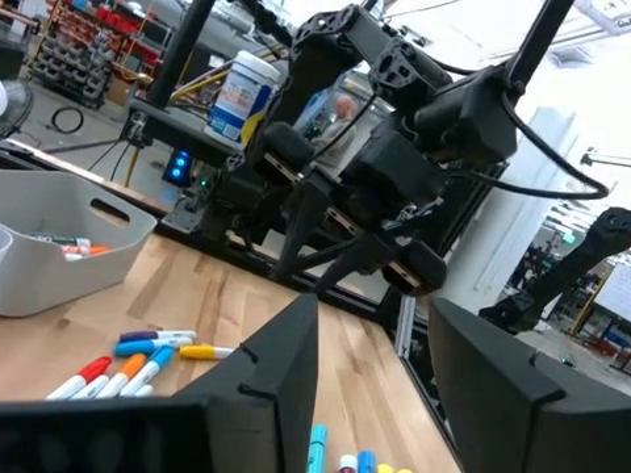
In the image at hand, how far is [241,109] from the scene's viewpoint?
1.19 meters

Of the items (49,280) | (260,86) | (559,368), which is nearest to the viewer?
(559,368)

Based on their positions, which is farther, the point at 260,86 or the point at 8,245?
the point at 260,86

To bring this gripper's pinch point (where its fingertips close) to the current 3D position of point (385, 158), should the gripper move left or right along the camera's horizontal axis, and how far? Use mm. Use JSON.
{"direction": "right", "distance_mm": 35}

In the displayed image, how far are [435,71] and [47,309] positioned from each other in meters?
0.44

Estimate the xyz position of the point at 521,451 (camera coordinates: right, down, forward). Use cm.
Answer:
(3.1, 3.3, 6.2)

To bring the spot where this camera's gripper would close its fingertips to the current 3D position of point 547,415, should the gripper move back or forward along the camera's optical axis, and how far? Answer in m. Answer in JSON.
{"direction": "back", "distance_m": 0.053}

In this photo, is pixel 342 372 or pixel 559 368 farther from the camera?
pixel 342 372

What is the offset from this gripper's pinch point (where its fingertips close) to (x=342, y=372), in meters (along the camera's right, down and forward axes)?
(0.024, 0.182, 0.518)

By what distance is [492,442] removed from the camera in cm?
7.1

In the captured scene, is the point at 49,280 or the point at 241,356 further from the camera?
the point at 49,280

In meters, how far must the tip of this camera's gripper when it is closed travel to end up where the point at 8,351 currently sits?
0.37

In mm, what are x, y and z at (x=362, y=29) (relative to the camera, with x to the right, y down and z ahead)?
(54, -237, 484)

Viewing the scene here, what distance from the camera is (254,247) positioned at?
91.8 cm

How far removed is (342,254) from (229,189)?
48.5 cm

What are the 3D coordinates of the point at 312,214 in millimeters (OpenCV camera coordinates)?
(-2, -17, 332)

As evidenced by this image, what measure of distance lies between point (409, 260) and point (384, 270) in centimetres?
3.7

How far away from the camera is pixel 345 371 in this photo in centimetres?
63.6

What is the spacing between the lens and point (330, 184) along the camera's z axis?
34.0 centimetres

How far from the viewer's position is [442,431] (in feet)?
1.98

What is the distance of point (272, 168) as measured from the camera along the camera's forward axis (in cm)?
36.6

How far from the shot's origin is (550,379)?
0.207 feet

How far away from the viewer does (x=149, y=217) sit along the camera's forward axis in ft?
1.98

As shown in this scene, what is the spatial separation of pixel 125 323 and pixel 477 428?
475 mm

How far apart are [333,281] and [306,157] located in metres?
0.10

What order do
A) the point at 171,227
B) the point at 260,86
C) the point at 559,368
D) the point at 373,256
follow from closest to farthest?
1. the point at 559,368
2. the point at 373,256
3. the point at 171,227
4. the point at 260,86

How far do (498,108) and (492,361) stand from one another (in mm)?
307
